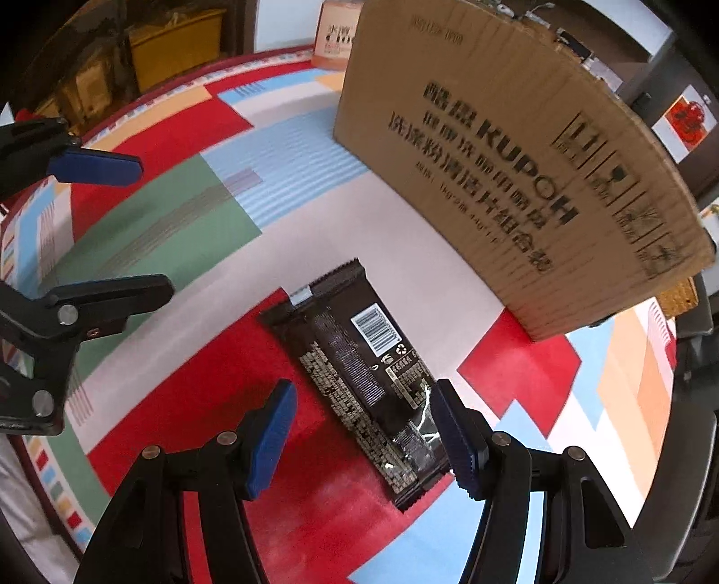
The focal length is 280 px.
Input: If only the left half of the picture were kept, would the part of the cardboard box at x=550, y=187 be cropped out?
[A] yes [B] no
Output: A
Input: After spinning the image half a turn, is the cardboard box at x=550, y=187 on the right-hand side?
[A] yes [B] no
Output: B
